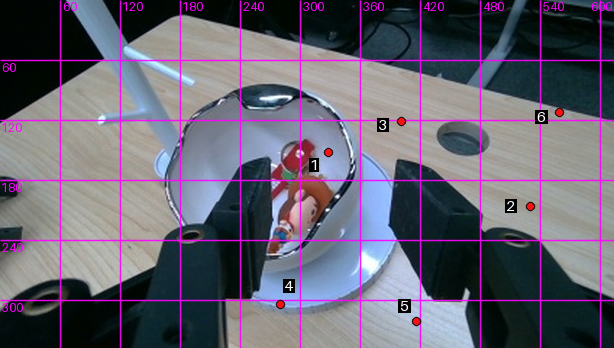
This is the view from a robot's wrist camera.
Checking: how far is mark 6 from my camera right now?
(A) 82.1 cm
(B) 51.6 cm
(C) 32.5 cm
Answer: C
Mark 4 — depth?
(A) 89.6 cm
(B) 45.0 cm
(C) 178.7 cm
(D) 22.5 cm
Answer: D
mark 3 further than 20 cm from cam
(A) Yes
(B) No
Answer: A
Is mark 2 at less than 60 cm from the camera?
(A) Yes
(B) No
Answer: A
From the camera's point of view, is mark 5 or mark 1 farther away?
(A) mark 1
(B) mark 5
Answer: A
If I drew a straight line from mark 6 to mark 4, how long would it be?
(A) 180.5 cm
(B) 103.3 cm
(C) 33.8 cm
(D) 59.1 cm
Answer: C
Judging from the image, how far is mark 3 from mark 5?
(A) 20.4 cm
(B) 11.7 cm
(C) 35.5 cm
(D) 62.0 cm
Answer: A
